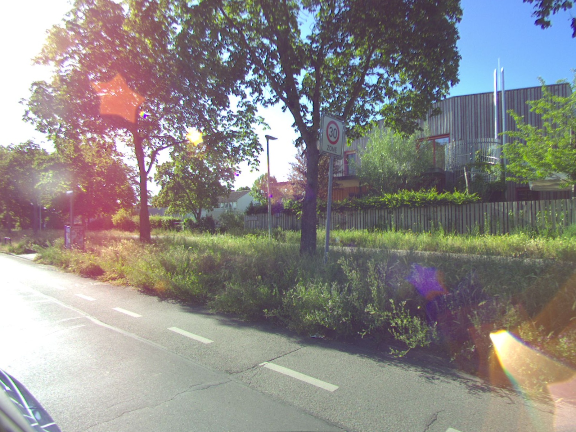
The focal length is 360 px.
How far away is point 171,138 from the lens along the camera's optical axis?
15.2 m

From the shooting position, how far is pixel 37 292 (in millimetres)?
8150

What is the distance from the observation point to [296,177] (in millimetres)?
21246

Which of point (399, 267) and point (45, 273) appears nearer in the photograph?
point (399, 267)

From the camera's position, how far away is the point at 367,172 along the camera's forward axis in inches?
772

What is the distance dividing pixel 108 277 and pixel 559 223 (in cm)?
1498

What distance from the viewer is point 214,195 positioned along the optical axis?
27234 millimetres

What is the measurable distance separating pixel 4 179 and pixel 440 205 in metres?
28.5

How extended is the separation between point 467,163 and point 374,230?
6.07m

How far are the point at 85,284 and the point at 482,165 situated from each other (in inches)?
706

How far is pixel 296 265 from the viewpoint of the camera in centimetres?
695

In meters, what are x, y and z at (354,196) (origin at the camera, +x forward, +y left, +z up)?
(22.08, -4.16, 1.15)

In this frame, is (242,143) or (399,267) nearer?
(399,267)

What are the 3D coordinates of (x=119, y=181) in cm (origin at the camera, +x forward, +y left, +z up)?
(5123, 2342, 460)

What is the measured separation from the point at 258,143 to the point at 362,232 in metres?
6.55

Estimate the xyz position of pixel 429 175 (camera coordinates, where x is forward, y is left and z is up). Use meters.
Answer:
(19.42, -7.79, 2.17)

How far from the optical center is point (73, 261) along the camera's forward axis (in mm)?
11038

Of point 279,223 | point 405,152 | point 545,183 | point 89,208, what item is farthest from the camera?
point 89,208

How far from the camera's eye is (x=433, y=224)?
15790 mm

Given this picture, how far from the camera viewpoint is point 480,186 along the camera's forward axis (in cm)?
1777

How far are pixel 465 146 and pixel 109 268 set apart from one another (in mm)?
19701

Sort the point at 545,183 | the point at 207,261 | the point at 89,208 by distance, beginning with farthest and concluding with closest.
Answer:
the point at 89,208 → the point at 545,183 → the point at 207,261

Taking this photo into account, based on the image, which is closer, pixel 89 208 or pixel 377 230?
pixel 377 230
